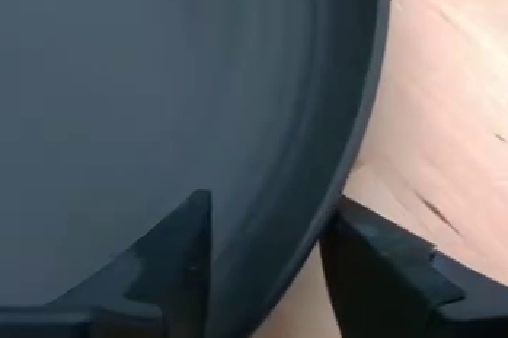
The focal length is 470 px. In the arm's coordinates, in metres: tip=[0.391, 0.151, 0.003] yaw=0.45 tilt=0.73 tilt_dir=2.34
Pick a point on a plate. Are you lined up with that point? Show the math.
Plate: pixel (56, 80)
Spot straight below the gripper: (274, 209)
Offset right in the picture ≈ -0.070 m
Offset up in the picture ≈ 0.045 m
Picture right, in the arm's axes = (cos(yaw), sin(yaw)) = (cos(0.45), sin(0.45)) = (0.900, 0.435)
Picture up, in the arm's axes = (-sin(yaw), cos(yaw)) = (-0.435, 0.900)
Move = offset right * picture right + offset up * picture up = -0.070 * (0.900, 0.435) + 0.045 * (-0.435, 0.900) = (-0.083, 0.010) m
Goal = tip + move = (0.391, 0.151) + (-0.083, 0.010) = (0.308, 0.161) m
Length of the move = sqrt((-0.083)^2 + 0.010^2) = 0.084 m
Lined up (within 0.02 m)? 0.084 >= 0.02, so no
